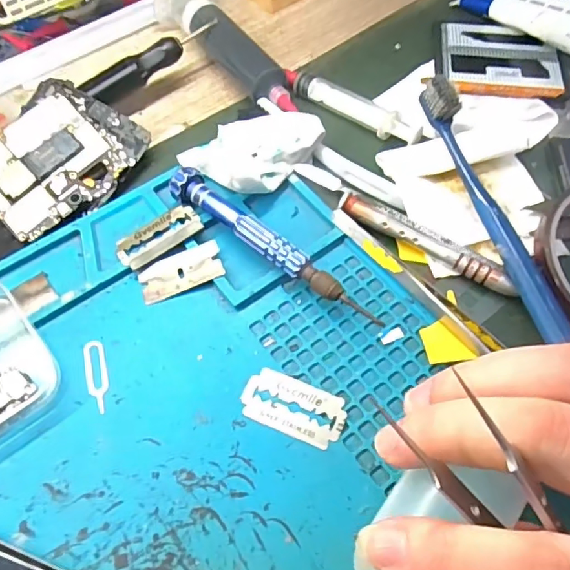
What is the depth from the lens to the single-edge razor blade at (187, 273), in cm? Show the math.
Edge pixels: (142, 292), (220, 260)
True size across the line of sight ≈ 4.0 cm
Size in pixels = √((220 - 142)² + (292 - 260)²) = 84 px
Focal length ≈ 510 px
Distance from the camera = focal length · true size / size in pixels = 510 · 4.0 / 84 = 24.3 cm
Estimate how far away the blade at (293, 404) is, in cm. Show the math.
Edge pixels: (244, 387), (343, 430)
True size across the line of sight ≈ 4.5 cm
Size in pixels = √((343 - 244)² + (430 - 387)²) = 108 px
Distance from the camera = focal length · true size / size in pixels = 510 · 4.5 / 108 = 21.2 cm
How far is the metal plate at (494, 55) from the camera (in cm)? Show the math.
Edge pixels: (440, 58), (560, 64)
True size across the line of sight ≈ 7.3 cm
Size in pixels = √((560 - 440)² + (64 - 58)²) = 120 px
Distance from the camera = focal length · true size / size in pixels = 510 · 7.3 / 120 = 31.0 cm
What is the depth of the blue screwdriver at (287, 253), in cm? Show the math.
Edge pixels: (170, 179), (384, 324)
True size across the line of sight ≈ 12.2 cm
Size in pixels = √((384 - 170)² + (324 - 179)²) = 258 px
Distance from the camera = focal length · true size / size in pixels = 510 · 12.2 / 258 = 24.1 cm
